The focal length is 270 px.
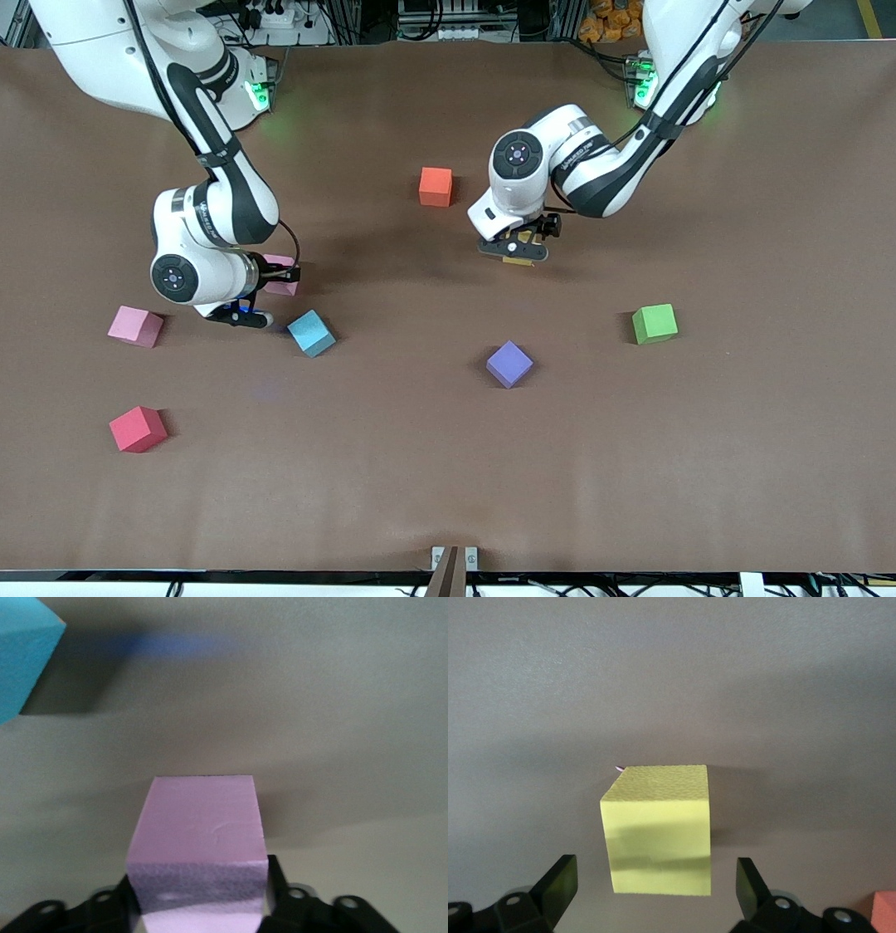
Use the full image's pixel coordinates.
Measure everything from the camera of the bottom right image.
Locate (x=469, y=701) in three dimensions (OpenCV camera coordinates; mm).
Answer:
(-150, -49, 196)

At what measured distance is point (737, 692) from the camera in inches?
7.00

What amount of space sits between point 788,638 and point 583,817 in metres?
0.195

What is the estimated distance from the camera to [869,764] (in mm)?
185

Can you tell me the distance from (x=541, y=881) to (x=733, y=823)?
138 mm

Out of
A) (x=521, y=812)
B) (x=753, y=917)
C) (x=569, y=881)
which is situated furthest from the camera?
(x=521, y=812)

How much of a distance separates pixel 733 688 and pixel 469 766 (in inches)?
8.30

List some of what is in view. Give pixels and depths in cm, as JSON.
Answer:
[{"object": "orange block", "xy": [883, 912], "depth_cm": 20.8}, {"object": "yellow block", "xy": [658, 832], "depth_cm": 14.6}]

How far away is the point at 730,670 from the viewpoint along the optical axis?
0.174m

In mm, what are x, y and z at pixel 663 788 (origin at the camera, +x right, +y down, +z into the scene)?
(-6, 12, 158)

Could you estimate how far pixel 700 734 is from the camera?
189mm

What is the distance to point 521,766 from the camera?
0.688 feet

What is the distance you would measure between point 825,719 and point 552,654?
18.7 cm

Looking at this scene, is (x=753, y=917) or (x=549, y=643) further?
(x=549, y=643)

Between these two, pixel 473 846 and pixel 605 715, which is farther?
pixel 473 846

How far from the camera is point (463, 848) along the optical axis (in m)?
0.241

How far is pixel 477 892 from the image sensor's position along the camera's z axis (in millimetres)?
257

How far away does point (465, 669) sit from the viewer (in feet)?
0.621
